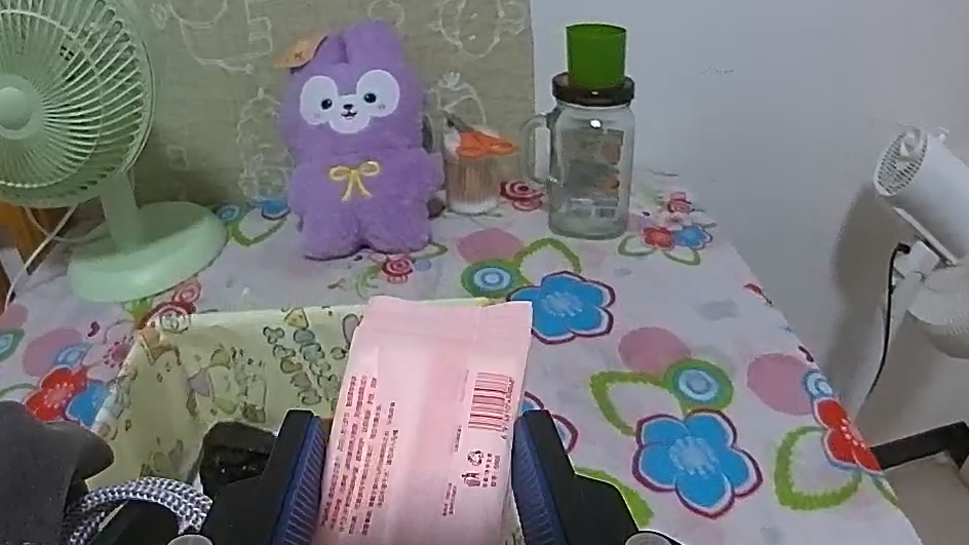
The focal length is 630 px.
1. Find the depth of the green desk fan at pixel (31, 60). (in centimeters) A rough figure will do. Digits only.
38
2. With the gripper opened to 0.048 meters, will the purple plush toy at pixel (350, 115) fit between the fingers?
No
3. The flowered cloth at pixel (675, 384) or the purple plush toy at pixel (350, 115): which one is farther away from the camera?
purple plush toy
